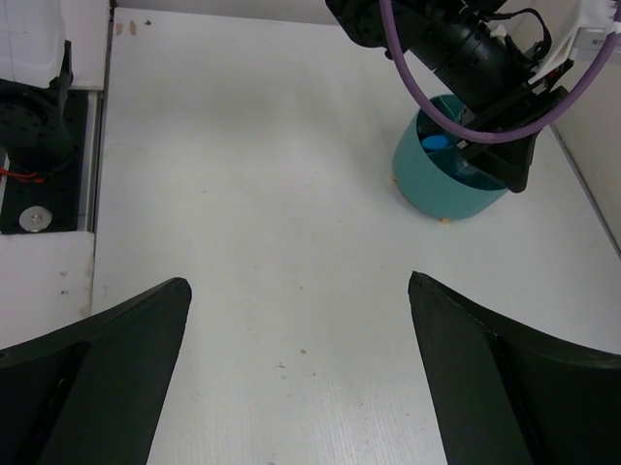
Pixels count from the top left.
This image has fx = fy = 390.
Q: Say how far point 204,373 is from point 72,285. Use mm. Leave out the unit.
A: 161
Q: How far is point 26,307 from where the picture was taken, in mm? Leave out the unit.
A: 365
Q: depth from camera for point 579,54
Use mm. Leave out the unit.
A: 289
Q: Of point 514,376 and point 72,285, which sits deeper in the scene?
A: point 72,285
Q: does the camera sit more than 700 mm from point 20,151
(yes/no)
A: No
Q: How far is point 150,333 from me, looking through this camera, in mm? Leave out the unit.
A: 114
